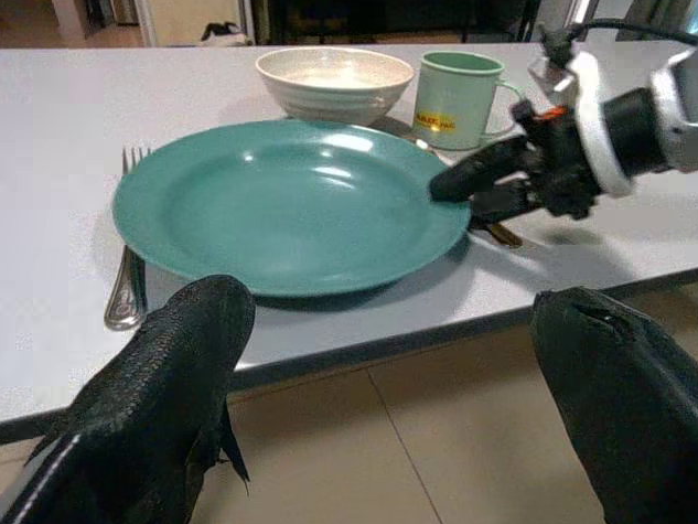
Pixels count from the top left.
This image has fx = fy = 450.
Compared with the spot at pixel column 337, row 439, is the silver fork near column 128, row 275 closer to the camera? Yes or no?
yes
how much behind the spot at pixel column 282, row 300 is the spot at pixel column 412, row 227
1.8 inches.
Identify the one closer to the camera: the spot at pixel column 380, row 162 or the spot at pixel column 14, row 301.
It looks like the spot at pixel column 14, row 301 is nearer.
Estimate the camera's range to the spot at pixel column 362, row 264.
It's 11.2 inches away.
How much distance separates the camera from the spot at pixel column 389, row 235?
12.1 inches from the camera.
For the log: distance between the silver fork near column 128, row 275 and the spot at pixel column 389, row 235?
~6.6 inches
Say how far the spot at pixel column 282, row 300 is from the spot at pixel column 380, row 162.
It's about 6.3 inches.
